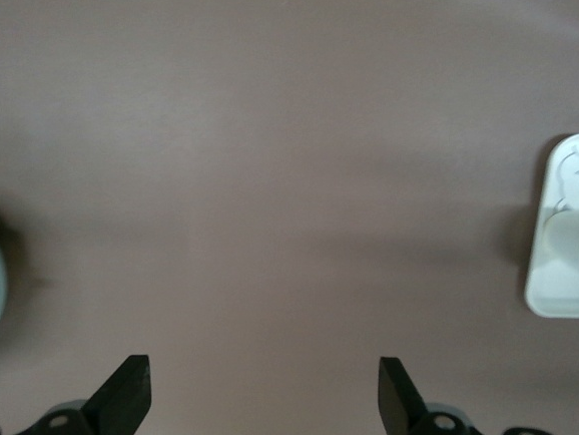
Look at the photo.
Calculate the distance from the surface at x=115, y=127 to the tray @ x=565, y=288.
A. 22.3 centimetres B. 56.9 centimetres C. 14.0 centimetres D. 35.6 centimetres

B. 56.9 centimetres

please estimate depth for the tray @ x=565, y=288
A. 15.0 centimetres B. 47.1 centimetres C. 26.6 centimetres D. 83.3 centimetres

B. 47.1 centimetres

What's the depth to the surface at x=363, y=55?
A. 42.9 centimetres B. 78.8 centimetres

A. 42.9 centimetres

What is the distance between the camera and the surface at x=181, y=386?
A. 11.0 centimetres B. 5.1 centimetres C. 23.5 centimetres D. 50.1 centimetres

D. 50.1 centimetres

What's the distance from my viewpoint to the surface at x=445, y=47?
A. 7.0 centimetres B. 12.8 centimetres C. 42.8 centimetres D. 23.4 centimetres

C. 42.8 centimetres

